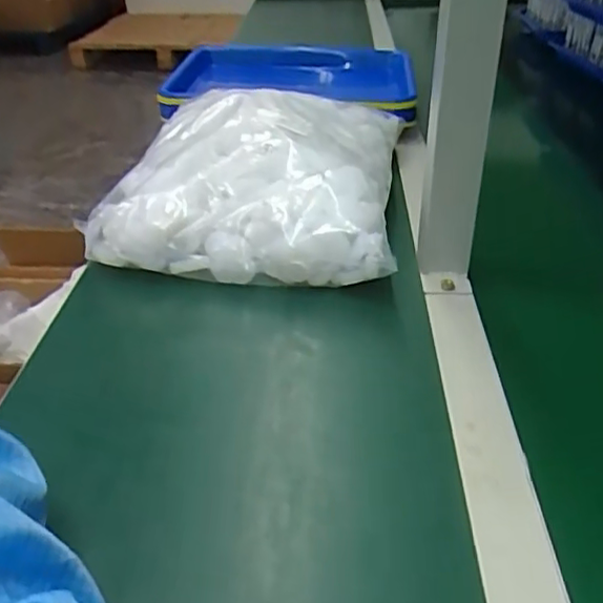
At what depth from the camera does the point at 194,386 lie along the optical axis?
0.45 m

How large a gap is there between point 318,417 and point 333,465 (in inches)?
1.67

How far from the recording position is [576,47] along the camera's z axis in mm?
1275

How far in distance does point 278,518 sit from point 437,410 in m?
0.13

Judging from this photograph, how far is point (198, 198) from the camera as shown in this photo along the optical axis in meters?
0.54

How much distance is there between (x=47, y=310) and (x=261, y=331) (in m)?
0.42

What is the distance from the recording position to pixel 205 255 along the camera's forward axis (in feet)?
1.75

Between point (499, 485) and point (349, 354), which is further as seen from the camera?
point (349, 354)

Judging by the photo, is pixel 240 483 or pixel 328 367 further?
pixel 328 367

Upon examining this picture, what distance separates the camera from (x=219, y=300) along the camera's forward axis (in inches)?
20.91

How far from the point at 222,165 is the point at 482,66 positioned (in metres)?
0.23

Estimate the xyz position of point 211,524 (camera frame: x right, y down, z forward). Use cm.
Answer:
(-4.9, 12.2, 35.4)

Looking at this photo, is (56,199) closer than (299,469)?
No

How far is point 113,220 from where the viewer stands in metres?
0.53

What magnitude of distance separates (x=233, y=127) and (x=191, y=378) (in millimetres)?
262

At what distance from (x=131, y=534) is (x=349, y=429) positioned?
0.470 ft

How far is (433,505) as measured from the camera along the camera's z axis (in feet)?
1.21

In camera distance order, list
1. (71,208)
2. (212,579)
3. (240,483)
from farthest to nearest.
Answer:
(71,208)
(240,483)
(212,579)

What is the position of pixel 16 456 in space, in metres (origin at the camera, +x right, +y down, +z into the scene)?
(-0.145, 0.079, 0.329)

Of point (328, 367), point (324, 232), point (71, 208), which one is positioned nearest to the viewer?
point (328, 367)

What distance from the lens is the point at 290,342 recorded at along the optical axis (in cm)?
48.8

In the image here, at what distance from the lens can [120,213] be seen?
0.53 m

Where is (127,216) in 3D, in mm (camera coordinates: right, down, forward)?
(-143, -70, 533)
